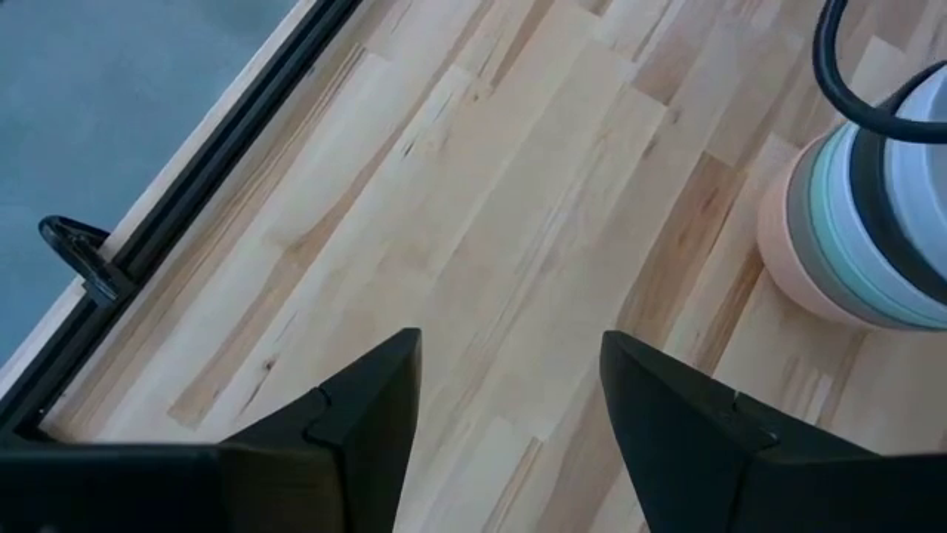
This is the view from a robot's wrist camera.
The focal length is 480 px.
How do I reposition the tool tip sideways and up or down so it's aimed at the white bowl seen at x=915, y=162 in centimeters? right 21.7 cm, up 2.5 cm
How far forward until the jaws are level with the white bowl seen at x=915, y=162 in centimeters? approx. 15.5 cm
